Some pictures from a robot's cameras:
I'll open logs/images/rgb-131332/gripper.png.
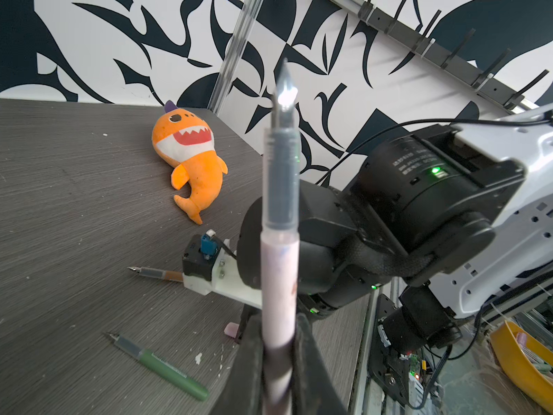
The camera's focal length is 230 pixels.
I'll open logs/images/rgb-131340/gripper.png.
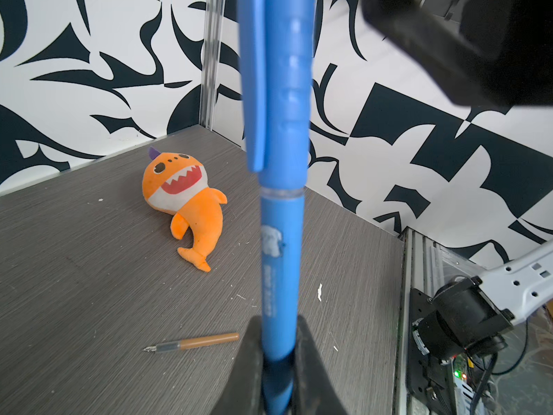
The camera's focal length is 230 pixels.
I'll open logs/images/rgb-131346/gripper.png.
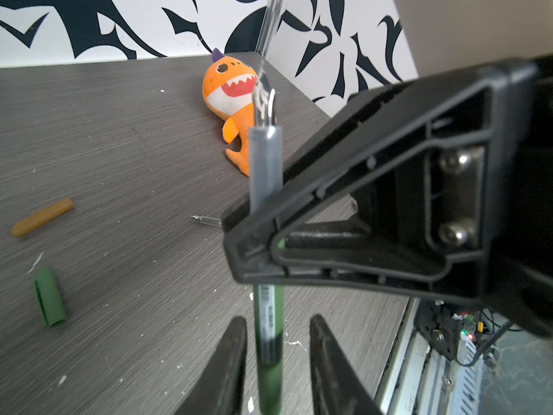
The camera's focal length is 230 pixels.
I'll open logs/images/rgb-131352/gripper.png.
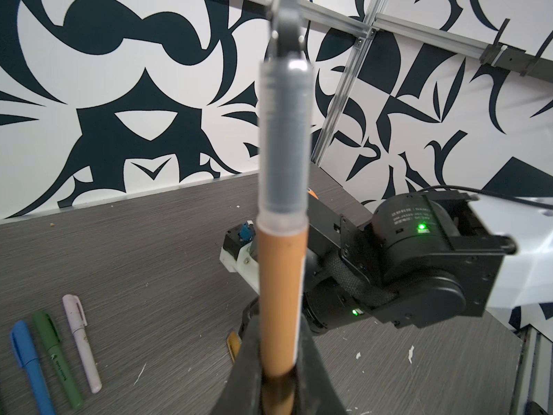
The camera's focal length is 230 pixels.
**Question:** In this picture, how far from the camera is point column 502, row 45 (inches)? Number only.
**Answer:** 18.8

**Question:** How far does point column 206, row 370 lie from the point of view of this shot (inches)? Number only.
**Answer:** 13.2

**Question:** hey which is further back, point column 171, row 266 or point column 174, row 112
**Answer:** point column 174, row 112

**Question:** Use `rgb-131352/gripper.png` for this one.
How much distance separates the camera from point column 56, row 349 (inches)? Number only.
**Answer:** 11.9

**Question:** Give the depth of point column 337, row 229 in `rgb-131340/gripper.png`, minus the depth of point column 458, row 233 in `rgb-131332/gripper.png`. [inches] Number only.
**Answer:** 18.2

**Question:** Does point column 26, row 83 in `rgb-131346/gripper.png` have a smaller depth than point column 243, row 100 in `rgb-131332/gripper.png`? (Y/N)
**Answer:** Y.

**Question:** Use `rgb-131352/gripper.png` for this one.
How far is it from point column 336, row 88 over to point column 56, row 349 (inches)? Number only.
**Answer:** 34.5

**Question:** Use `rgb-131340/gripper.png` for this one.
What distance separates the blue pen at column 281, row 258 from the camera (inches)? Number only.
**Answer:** 2.5

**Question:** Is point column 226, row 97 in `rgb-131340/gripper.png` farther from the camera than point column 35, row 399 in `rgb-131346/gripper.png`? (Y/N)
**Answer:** Y.

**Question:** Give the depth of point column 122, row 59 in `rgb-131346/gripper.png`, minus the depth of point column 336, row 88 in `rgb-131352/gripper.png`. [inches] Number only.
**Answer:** -10.5

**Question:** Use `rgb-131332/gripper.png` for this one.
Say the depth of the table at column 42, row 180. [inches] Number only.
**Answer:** 12.8

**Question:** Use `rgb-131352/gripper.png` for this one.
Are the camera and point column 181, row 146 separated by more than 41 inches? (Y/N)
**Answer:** N.

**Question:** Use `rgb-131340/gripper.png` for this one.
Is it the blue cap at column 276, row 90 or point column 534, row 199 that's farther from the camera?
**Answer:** point column 534, row 199

